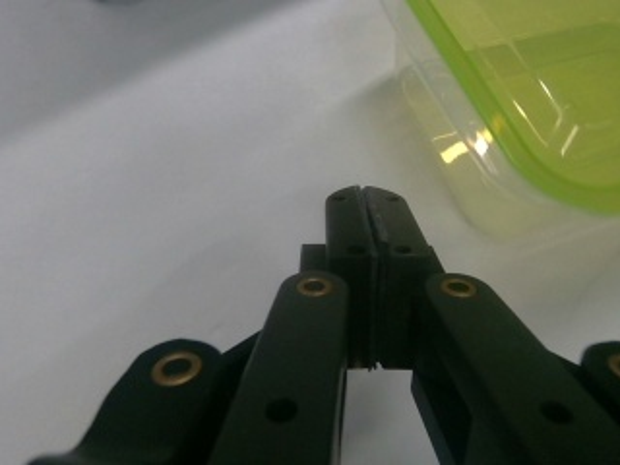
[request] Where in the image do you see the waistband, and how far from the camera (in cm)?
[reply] no waistband visible
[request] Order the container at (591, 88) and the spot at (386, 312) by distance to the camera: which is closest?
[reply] the spot at (386, 312)
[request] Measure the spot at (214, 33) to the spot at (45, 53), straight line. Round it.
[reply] approximately 6 centimeters
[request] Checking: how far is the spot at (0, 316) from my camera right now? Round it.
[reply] approximately 12 centimeters
